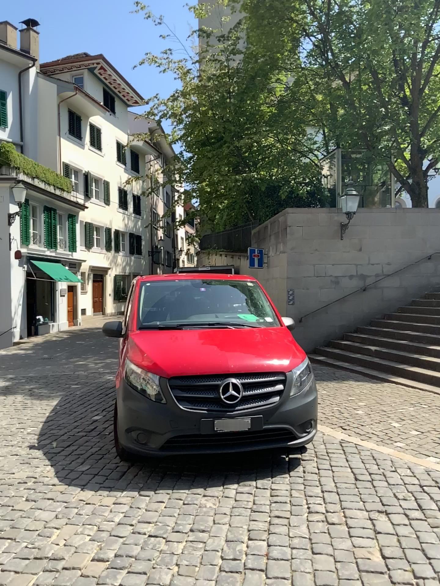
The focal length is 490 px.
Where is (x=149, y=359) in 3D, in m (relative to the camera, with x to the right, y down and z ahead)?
(-0.62, 0.59, 4.23)

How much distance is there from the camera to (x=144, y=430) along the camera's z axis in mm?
4301

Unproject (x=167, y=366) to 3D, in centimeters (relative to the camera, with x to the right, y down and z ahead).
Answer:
(-45, 63, 412)

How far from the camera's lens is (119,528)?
10.4ft

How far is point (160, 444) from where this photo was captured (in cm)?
431

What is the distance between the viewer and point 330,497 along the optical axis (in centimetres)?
362

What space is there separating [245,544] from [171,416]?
1.34 metres

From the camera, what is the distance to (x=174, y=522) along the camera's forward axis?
3281 mm

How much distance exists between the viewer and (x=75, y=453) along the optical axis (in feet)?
15.1

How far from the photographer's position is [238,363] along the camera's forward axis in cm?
408

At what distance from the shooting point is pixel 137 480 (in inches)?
161

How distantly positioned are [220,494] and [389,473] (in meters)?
1.45

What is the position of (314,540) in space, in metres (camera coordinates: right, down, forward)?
(0.57, 1.54, 3.01)

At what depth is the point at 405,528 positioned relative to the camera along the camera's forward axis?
125 inches
